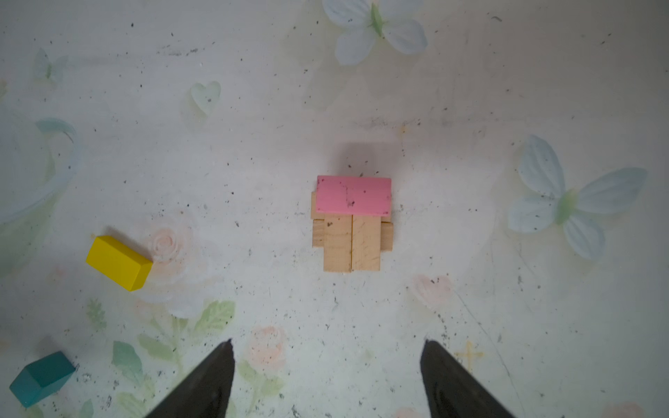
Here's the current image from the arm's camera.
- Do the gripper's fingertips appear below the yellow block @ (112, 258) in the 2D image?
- Yes.
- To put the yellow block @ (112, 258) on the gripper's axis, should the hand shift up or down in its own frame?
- Down.
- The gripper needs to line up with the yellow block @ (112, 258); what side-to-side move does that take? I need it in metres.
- 0.223 metres to the left.
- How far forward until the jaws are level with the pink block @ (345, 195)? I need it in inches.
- ~4.5 inches.
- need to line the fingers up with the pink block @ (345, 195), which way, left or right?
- Right.
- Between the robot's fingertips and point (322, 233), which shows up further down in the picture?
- The robot's fingertips.
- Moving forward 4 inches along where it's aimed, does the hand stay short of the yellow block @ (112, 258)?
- Yes.
